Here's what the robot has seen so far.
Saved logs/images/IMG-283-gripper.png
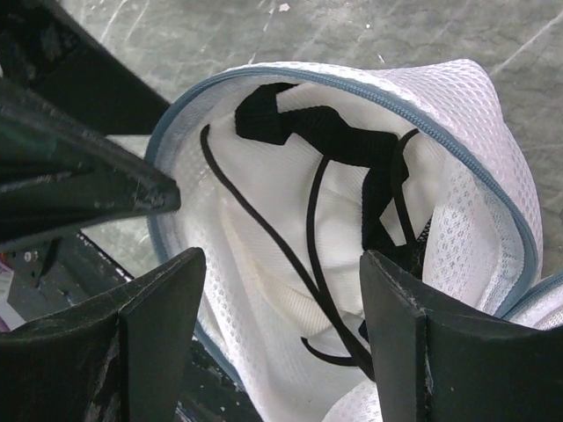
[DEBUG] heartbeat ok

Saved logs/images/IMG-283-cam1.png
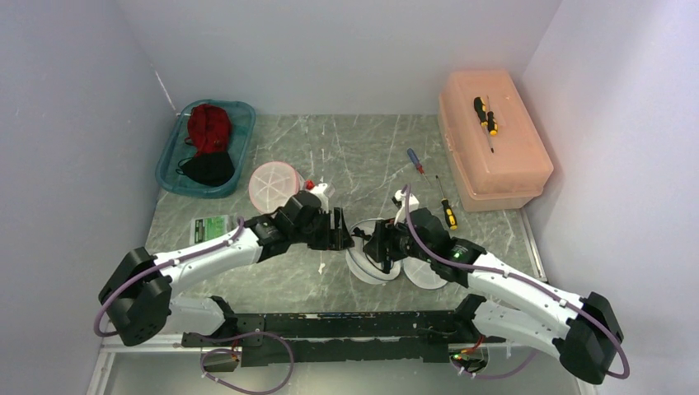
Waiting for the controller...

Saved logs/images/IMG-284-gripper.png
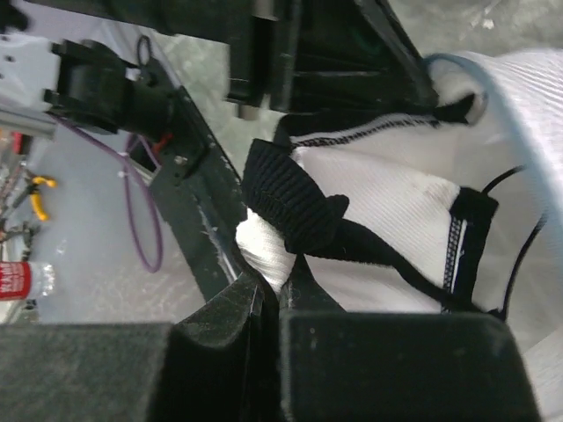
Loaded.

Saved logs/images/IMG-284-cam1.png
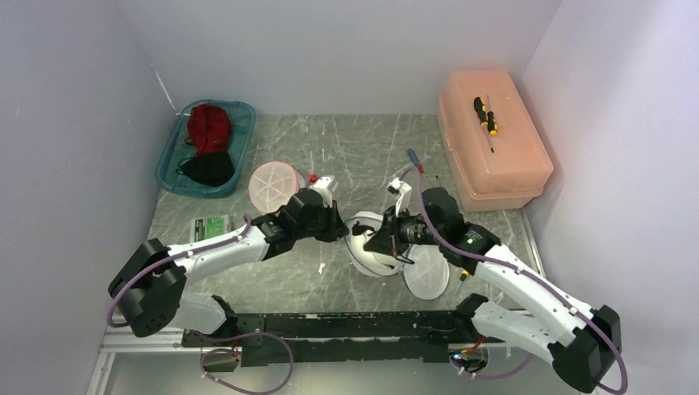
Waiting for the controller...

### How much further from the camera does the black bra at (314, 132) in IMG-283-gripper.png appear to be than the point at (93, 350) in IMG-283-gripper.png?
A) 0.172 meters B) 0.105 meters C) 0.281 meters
B)

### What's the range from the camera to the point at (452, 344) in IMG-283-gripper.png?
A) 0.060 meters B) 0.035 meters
A)

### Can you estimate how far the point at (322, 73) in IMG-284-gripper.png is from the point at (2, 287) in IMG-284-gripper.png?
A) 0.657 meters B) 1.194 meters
A)

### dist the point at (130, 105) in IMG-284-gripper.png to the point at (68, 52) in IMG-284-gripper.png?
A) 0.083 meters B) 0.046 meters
A)

